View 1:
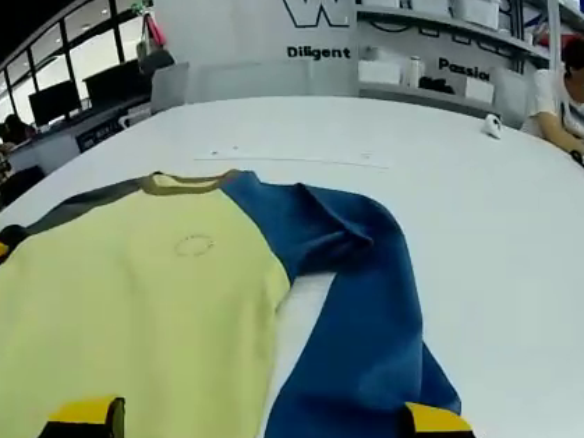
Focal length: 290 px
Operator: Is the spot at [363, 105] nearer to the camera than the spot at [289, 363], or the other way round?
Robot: spot at [289, 363]
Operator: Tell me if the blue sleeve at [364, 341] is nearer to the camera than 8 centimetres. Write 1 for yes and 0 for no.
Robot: 0
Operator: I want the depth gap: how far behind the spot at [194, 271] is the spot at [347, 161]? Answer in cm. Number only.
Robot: 19
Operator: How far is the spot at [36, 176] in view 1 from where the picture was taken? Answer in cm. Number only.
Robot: 173
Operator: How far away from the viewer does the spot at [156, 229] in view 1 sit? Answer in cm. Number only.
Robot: 26
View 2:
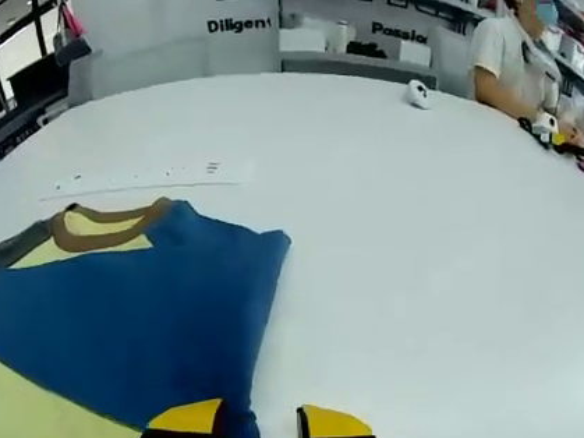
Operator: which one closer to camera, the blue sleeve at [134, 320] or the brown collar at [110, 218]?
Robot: blue sleeve
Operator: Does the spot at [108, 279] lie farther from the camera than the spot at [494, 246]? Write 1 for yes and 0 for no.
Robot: 0
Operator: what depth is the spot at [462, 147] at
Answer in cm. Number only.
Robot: 40
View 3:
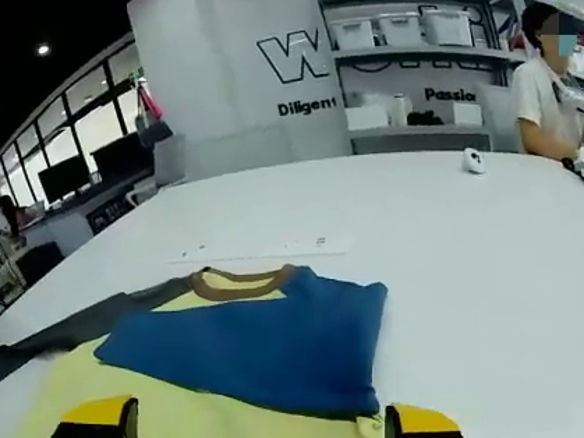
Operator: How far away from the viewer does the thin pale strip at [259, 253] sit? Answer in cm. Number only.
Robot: 42
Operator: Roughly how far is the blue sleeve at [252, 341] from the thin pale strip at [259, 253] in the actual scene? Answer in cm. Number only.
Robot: 19
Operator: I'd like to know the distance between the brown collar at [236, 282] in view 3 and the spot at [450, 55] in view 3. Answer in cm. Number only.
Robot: 242
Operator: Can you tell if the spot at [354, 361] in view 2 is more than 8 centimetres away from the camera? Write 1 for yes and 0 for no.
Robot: 1
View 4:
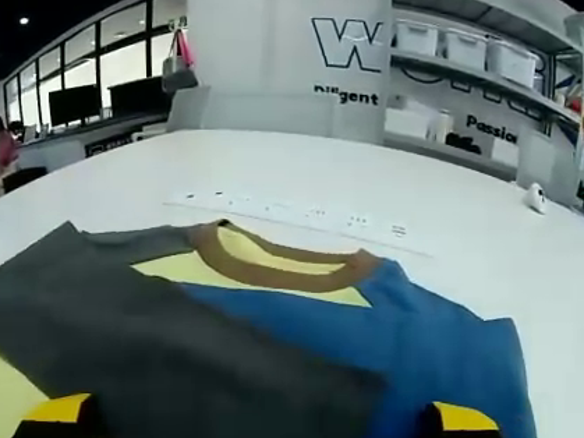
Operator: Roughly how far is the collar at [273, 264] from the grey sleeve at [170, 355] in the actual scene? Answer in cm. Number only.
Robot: 10
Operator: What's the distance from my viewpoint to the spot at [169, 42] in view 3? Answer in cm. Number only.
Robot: 216
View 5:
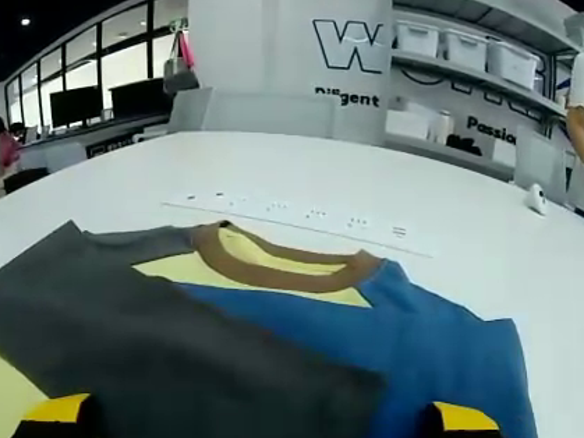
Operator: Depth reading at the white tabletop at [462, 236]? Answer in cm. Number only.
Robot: 29
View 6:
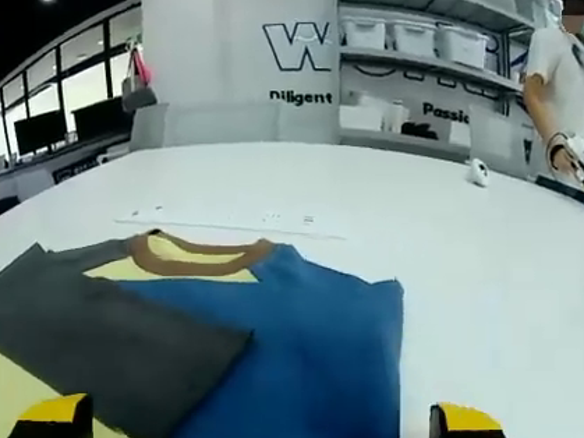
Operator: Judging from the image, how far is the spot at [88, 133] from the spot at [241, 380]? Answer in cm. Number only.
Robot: 393
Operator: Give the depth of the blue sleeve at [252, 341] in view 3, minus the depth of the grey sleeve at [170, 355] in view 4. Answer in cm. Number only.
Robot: 13
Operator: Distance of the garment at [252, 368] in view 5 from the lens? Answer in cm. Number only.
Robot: 12
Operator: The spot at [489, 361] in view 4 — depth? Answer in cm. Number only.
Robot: 12
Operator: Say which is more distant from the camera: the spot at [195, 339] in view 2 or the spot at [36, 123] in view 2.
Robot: spot at [36, 123] in view 2
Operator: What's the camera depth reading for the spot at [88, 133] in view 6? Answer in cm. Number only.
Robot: 293
